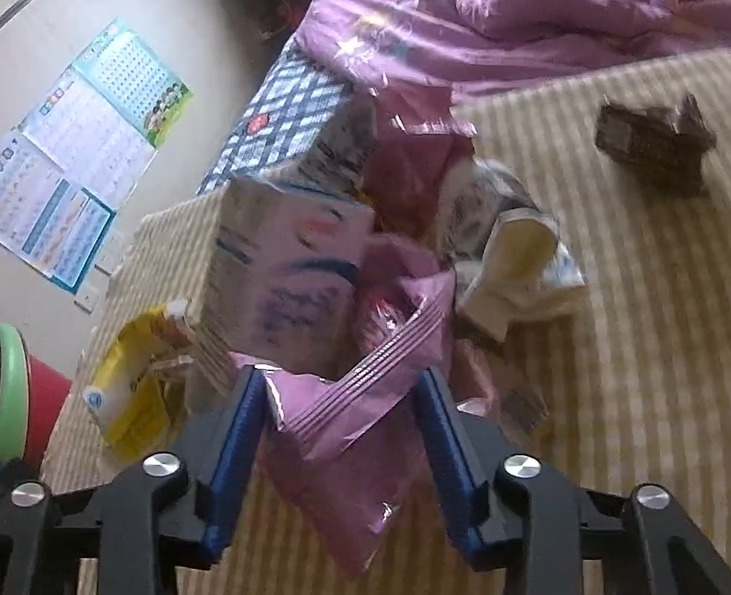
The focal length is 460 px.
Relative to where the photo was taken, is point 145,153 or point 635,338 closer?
point 635,338

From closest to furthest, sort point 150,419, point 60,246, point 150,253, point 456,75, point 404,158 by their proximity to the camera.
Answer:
point 404,158 < point 150,419 < point 150,253 < point 456,75 < point 60,246

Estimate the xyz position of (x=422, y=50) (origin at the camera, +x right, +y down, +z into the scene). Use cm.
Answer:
(13.2, -53.9, 89.9)

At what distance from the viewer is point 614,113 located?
0.546 feet

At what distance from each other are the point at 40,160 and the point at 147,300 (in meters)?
1.530

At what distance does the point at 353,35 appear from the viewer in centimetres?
112.1

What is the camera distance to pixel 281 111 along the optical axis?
1139mm

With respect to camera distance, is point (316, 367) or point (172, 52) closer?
point (316, 367)

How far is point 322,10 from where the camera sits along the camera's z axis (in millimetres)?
1280

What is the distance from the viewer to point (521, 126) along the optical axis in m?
0.242

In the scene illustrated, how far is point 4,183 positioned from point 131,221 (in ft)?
1.962

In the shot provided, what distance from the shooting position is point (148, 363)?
0.254m

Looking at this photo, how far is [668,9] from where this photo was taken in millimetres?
548

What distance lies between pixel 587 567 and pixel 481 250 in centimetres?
12.8

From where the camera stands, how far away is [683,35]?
0.547 meters

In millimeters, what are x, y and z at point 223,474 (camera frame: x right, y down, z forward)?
(-26, 34, 80)

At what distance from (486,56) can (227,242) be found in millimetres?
795

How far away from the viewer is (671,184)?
165 mm

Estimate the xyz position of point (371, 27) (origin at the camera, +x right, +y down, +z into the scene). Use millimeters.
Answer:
(23, -723, 1080)

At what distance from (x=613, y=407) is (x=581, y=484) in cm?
3.1

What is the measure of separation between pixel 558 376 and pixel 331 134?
15.7 cm

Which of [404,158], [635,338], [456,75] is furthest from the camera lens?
[456,75]
